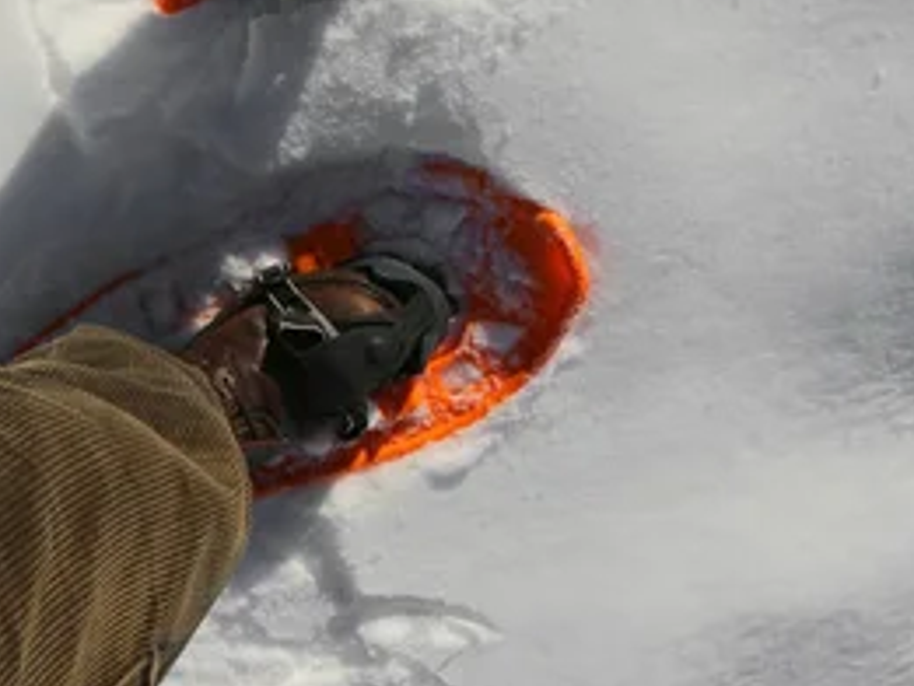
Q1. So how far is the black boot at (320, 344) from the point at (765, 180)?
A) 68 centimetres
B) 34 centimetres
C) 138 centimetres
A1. B

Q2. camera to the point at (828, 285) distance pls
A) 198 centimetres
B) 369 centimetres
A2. A

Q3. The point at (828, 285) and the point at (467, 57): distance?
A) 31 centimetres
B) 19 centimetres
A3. A

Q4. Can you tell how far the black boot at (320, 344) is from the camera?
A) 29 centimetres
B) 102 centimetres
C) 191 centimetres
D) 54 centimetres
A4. C

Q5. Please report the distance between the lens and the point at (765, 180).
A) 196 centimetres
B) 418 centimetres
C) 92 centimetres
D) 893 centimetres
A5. A

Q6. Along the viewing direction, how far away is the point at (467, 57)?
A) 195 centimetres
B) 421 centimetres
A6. A

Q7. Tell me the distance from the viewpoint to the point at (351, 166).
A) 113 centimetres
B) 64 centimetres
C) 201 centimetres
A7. C

